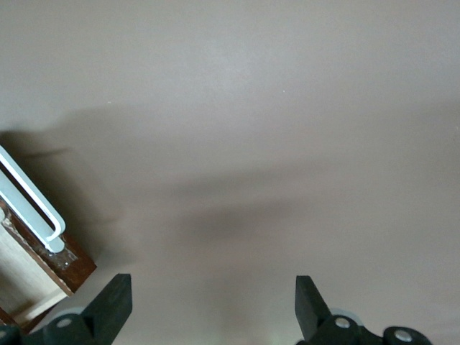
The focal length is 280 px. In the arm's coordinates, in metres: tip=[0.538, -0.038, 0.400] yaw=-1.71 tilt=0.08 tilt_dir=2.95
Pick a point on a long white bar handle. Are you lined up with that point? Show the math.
Long white bar handle: at (10, 194)
Where the gripper would land: (225, 152)
Gap right in the picture ≈ -0.328 m
Gap up in the picture ≈ -0.037 m
Picture right, in the arm's axes = (cos(yaw), sin(yaw)) = (cos(-1.71), sin(-1.71)) = (-0.139, -0.990)
Picture up, in the arm's axes = (-sin(yaw), cos(yaw)) = (0.990, -0.139)
Move = gap right × picture right + gap up × picture up = -0.328 × (-0.139, -0.990) + (-0.037) × (0.990, -0.139) = (0.009, 0.330) m
New position = tip + move = (0.538, -0.038) + (0.009, 0.330) = (0.547, 0.292) m
Length of the move = √(0.009² + 0.330²) = 0.330 m
Lined up (within 0.02 m)? 0.330 ≥ 0.02, so no
